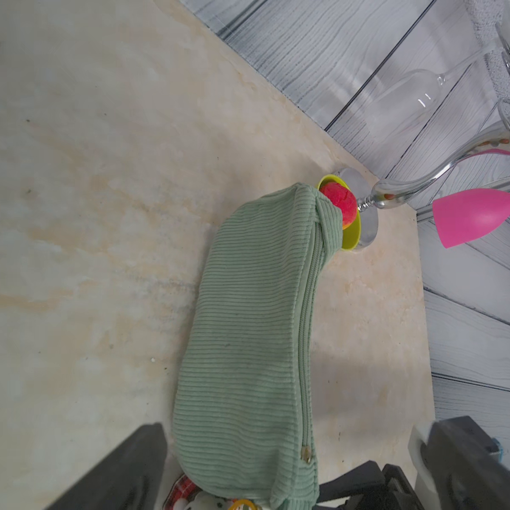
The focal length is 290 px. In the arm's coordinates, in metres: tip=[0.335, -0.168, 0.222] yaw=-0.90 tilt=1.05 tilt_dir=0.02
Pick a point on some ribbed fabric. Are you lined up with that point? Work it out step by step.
Ribbed fabric: pixel (243, 423)
Spot straight below the gripper: (106, 391)
Gap right in the picture: about 0.080 m
Gap up in the picture: about -0.024 m
Picture right, in the arm's axes = (cos(yaw), sin(yaw)) = (cos(-0.90), sin(-0.90)) = (0.622, -0.783)
Picture up, in the arm's axes = (-sin(yaw), cos(yaw)) = (0.783, 0.622)
Move = gap right * picture right + gap up * picture up = 0.080 * (0.622, -0.783) + (-0.024) * (0.783, 0.622) = (0.031, -0.078) m
Target = tip + move = (0.335, -0.168) + (0.031, -0.078) = (0.366, -0.246) m
Distance to move = sqrt(0.031^2 + (-0.078)^2) = 0.084 m
Lined up (within 0.02 m)? 0.084 >= 0.02, so no
